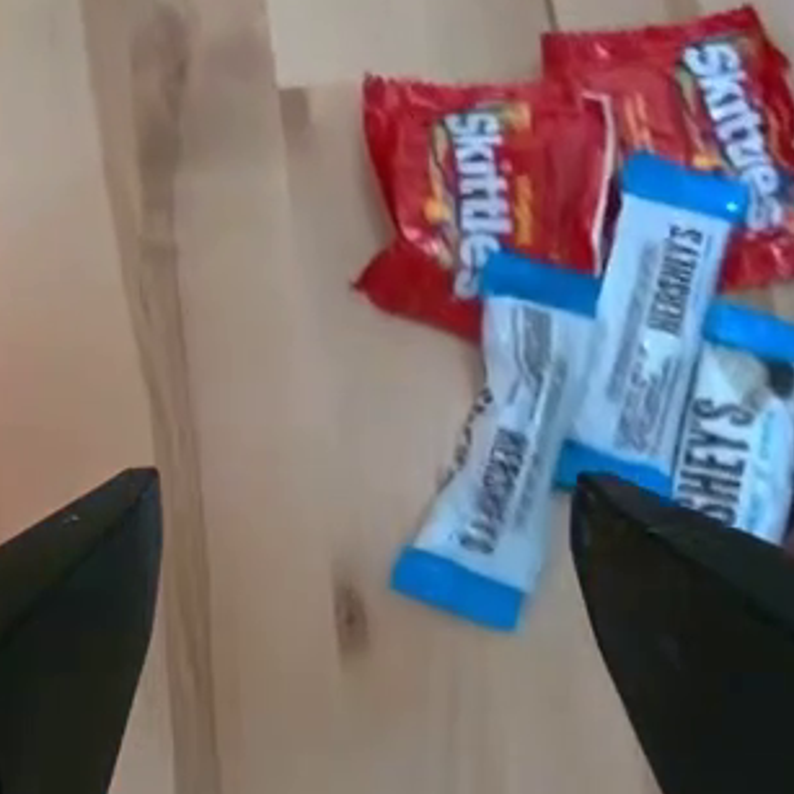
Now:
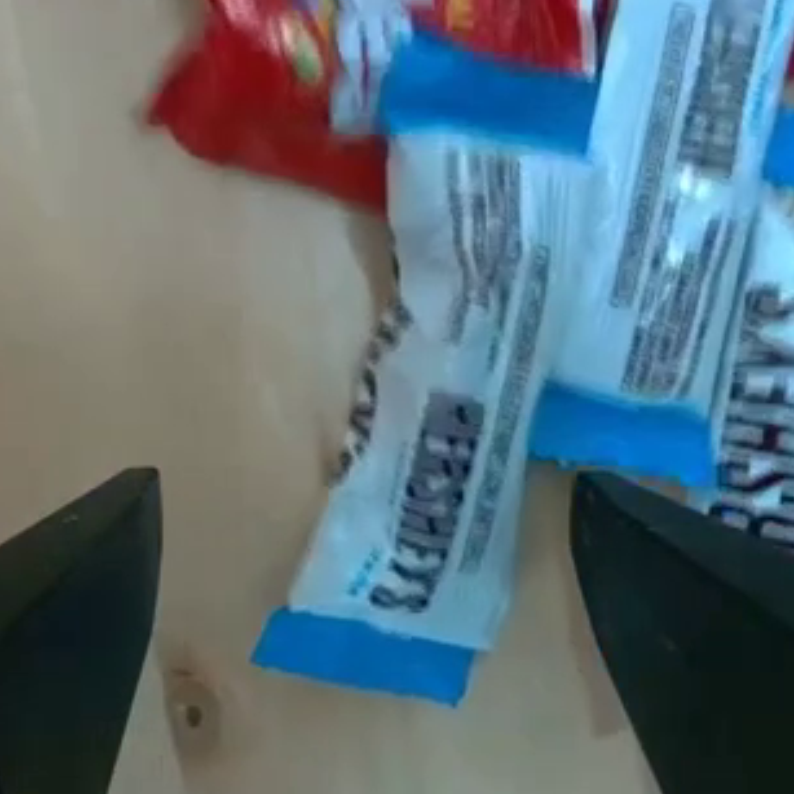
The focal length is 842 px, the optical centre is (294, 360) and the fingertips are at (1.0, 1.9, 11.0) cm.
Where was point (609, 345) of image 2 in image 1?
[604, 421]
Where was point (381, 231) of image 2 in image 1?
[478, 351]
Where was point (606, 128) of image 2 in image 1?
[605, 302]
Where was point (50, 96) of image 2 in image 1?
[306, 274]
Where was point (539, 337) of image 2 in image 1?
[559, 406]
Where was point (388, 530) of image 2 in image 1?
[470, 502]
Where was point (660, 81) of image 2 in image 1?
[637, 280]
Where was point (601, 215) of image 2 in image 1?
[600, 348]
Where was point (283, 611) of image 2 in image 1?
[409, 549]
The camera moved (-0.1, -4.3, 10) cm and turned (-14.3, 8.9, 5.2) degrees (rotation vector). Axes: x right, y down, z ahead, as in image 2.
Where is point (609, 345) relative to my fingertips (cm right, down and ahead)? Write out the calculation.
Same point in image 1: (604, 421)
Lens distortion: small
With the camera's turn undone = (604, 421) rotated by (14.3, -8.9, -5.2) degrees = (461, 189)
Shift in y = 189 - 345 = -156 px
Pixels from centre = 189 - 360 = -171 px
Depth = (focal length × move down - pixels from centre × move ahead) / shift = (842 × (-4.3) - (-171) × 10) / (-156) = (-3620.6 - (-1710)) / (-156) = -1910.6 / (-156) = 12.2 cm
Right of the camera = (x - centre x) × depth / focal length = (609 - 294) × 12.2 / 842 = 4.6 cm
Down from the camera = (y - centre y) × depth / focal length = (345 - 360) × 12.2 / 842 = -0.2 cm
From the fingertips = (right, down, depth) - fingertips = (4.6, -0.2, 12.2) - (1.0, 1.9, 11.0) = (3.6, -2.1, 1.2) cm
Is that point where the fingertips would close? no
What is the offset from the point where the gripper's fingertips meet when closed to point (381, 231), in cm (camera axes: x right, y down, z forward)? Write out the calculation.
Same point in image 1: (478, 351)
Lens distortion: small
With the camera's turn undone = (478, 351) rotated by (14.3, -8.9, -5.2) degrees = (337, 127)
Shift in y = 127 - 231 = -104 px
Pixels from centre = 127 - 360 = -233 px
Depth = (focal length × move down - pixels from centre × move ahead) / shift = (842 × (-4.3) - (-233) × 10) / (-104) = (-3620.6 - (-2330)) / (-104) = -1290.6 / (-104) = 12.4 cm
Right of the camera = (x - centre x) × depth / focal length = (381 - 294) × 12.4 / 842 = 1.3 cm
Down from the camera = (y - centre y) × depth / focal length = (231 - 360) × 12.4 / 842 = -1.9 cm
From the fingertips = (right, down, depth) - fingertips = (1.3, -1.9, 12.4) - (1.0, 1.9, 11.0) = (0.3, -3.8, 1.4) cm
Is that point where the fingertips would close? no
